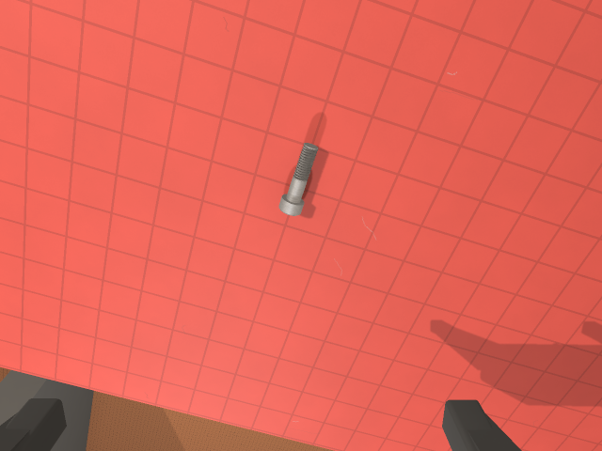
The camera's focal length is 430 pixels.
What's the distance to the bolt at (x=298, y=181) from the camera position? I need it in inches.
Roughly 10.8 inches.
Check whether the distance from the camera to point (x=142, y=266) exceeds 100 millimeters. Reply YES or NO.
YES.
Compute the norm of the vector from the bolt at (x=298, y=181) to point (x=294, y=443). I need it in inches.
Around 63.0 inches, point to point.
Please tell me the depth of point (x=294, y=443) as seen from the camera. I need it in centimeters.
163.1 centimeters.
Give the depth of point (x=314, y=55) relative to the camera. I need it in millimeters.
Estimated at 252 millimeters.
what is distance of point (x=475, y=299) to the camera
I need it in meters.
It's about 0.322 meters away.
